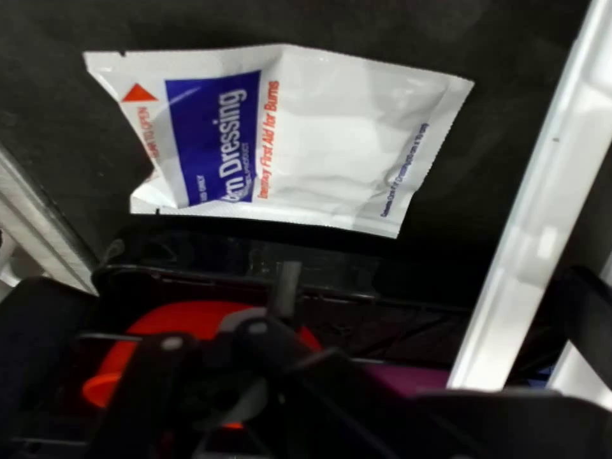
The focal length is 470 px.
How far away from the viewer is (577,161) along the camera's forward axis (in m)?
0.13

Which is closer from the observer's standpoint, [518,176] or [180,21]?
[180,21]

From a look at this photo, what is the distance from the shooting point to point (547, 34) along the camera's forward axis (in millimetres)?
158

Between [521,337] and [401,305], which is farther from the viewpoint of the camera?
[401,305]

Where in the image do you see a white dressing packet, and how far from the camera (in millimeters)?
[345,141], 207 millimeters

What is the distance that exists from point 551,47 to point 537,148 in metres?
0.06

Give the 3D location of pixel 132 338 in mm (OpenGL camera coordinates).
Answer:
(-75, -47, -211)

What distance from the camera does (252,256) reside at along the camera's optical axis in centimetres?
23.9

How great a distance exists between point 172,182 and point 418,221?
5.17 inches

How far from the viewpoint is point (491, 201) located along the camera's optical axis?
23.7cm

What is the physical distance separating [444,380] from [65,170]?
0.26m

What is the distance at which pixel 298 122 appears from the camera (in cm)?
20.1

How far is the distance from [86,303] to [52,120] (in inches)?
3.64

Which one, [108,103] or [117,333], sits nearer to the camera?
[108,103]

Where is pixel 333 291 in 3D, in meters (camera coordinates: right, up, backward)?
(0.014, -0.032, -0.239)

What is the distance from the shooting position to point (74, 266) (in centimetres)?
33.2

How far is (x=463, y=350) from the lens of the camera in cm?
16.2

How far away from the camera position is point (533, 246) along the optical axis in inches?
5.49
